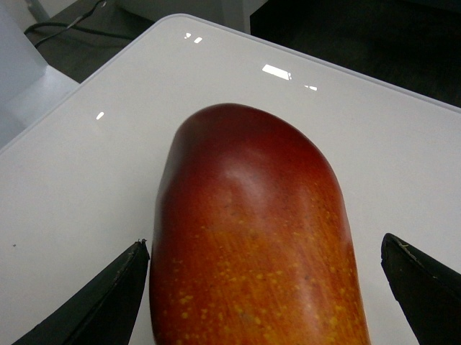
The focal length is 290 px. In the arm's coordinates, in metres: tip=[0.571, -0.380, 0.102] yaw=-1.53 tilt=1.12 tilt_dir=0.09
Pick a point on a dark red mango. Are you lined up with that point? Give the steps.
Dark red mango: pixel (251, 237)
Spot straight below the gripper: (263, 243)
Offset right in the picture ≈ -0.001 m
Offset up in the picture ≈ -0.011 m (as if seen from straight overhead; perspective puts the point's pixel above the landing spot)
Picture right, in the arm's axes = (cos(yaw), sin(yaw)) = (cos(-1.53), sin(-1.53)) = (0.041, -0.999)
Picture up, in the arm's axes = (-sin(yaw), cos(yaw)) = (0.999, 0.041)
Move = offset right × picture right + offset up × picture up = -0.001 × (0.041, -0.999) + (-0.011) × (0.999, 0.041) = (-0.011, 0.001) m
Goal = tip + move = (0.571, -0.380) + (-0.011, 0.001) = (0.560, -0.379) m
Length of the move = √((-0.011)² + 0.001²) = 0.011 m
Lined up (within 0.02 m)? 0.011 < 0.02, so yes
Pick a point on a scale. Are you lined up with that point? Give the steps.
Scale: pixel (86, 179)
Spot straight below the gripper: (263, 243)
Offset right in the picture ≈ -0.105 m
Offset up in the picture ≈ 0.061 m
Picture right, in the arm's axes = (cos(yaw), sin(yaw)) = (cos(-1.53), sin(-1.53)) = (0.041, -0.999)
Picture up, in the arm's axes = (-sin(yaw), cos(yaw)) = (0.999, 0.041)
Move = offset right × picture right + offset up × picture up = -0.105 × (0.041, -0.999) + 0.061 × (0.999, 0.041) = (0.057, 0.107) m
Goal = tip + move = (0.571, -0.380) + (0.057, 0.107) = (0.628, -0.273) m
Length of the move = √(0.057² + 0.107²) = 0.121 m
Lined up (within 0.02 m)? 0.121 ≥ 0.02, so no
